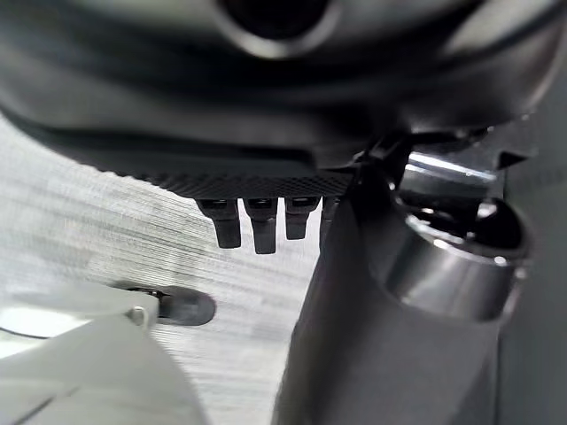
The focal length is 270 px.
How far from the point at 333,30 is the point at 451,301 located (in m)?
0.058

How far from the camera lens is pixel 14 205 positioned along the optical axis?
1.451 feet

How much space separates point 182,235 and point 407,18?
0.545 m

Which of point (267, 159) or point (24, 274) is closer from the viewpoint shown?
point (267, 159)

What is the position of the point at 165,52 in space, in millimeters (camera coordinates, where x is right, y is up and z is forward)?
(-22, 28, 45)

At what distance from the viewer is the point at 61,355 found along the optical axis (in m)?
0.154

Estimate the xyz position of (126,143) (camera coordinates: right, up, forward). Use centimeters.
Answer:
(-3.9, 1.8, 6.2)

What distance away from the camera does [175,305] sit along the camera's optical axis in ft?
1.723

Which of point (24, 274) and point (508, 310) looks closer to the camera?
point (508, 310)

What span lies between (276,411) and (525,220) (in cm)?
12.1

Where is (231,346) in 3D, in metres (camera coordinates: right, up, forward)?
(-0.139, -0.265, 0.579)

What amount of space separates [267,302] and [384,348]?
0.558m

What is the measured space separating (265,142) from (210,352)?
1.980 feet

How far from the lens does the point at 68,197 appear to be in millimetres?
467

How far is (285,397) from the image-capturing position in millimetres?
107

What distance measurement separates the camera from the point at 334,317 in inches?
3.15

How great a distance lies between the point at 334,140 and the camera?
6.1 cm

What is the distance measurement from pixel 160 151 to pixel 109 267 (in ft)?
1.758

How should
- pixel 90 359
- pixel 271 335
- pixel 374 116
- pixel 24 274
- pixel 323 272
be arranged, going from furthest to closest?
1. pixel 271 335
2. pixel 24 274
3. pixel 90 359
4. pixel 323 272
5. pixel 374 116

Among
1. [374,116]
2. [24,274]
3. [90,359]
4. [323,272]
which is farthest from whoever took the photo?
[24,274]

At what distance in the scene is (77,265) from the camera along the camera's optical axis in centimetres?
47.7

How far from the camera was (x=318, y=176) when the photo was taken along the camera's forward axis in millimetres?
77

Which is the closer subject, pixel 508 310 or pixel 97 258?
pixel 508 310
